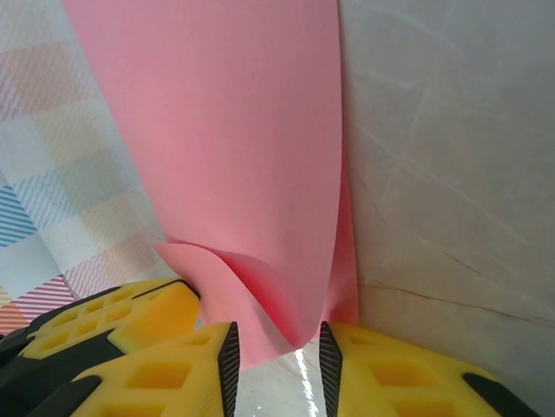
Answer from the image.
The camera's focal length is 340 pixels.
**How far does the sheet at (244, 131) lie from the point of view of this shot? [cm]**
about 8.3 centimeters

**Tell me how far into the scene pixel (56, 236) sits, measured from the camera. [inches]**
about 15.8 inches

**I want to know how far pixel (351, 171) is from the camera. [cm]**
about 6.7 centimeters

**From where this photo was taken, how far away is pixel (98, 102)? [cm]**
about 13.4 centimeters

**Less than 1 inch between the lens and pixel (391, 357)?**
no

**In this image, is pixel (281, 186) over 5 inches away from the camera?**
no

